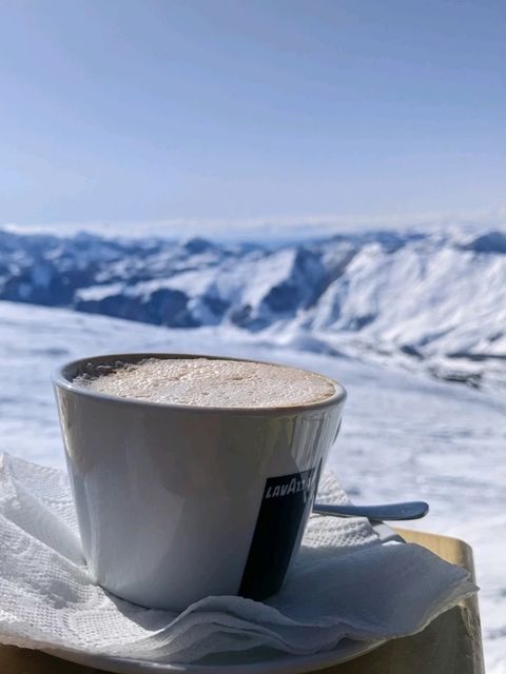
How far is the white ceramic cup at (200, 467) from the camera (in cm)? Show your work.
Edges: (55, 396), (347, 396)
Actual size across the view: about 11.9 cm
Apparent size = 347 - 55 = 292 px
Focal length: about 670 px
Distance from the camera = focal length * actual size / apparent size = 670 * 11.9 / 292 = 27.3 cm
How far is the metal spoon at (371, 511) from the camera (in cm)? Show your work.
Edges: (313, 512), (429, 509)
Actual size across the view: about 6.4 cm
Apparent size = sqrt((429 - 313)^2 + (512 - 509)^2) = 116 px
Distance from the camera = focal length * actual size / apparent size = 670 * 6.4 / 116 = 37.0 cm
